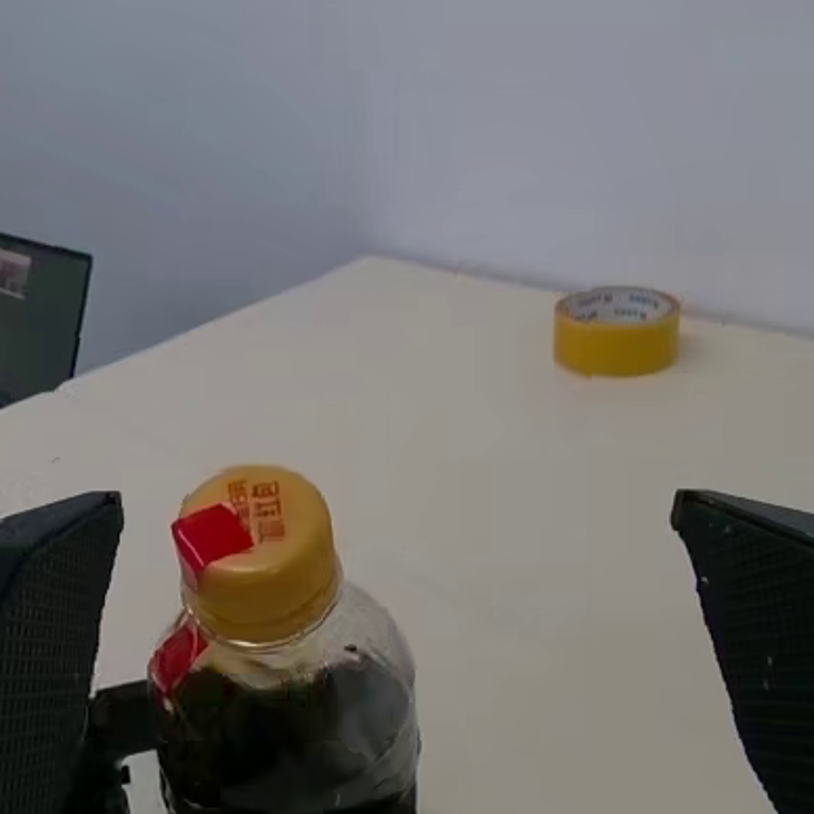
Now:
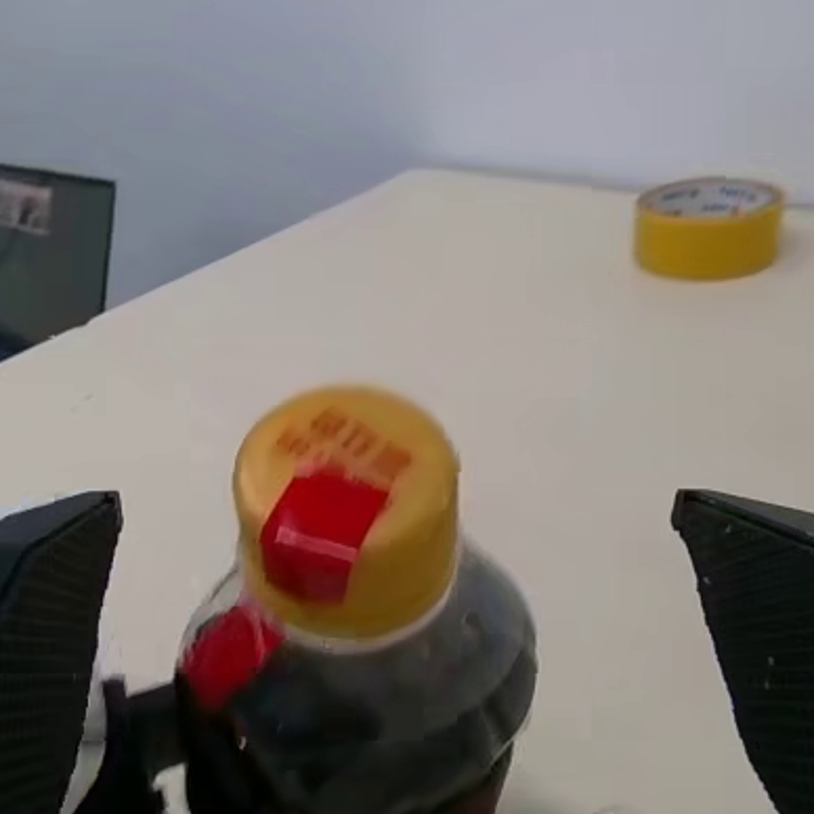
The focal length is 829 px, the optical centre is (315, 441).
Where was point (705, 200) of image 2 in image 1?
[617, 305]
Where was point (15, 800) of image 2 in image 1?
on the gripper
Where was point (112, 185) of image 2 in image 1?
[89, 258]
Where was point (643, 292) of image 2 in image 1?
[559, 386]
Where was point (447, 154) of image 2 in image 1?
[399, 246]
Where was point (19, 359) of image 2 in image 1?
out of view
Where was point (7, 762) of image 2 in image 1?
on the gripper
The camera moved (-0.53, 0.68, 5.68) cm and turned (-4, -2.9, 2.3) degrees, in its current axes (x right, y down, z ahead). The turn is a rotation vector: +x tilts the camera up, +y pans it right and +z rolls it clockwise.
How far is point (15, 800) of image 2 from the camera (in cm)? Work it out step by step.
Match in image 1: it moves with the camera, so can't triangulate
Depth ≈ 7.0 cm
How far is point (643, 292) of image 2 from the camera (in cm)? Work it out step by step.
Match in image 1: (559, 386)
Lens distortion: small
With the camera's turn undone = (559, 386) rotated by (4, 2.9, -2.3) degrees = (604, 315)
Shift in x = 604 - 643 = -39 px
Pixels from centre = 604 - 315 = 289 px
Depth = (focal length × move right - pixels from centre × move ahead) / shift = (829 × (-0.53) - 289 × 5.68) / (-39) = (-439.37 - 1641.52) / (-39) = -2080.89 / (-39) = 53.4 cm
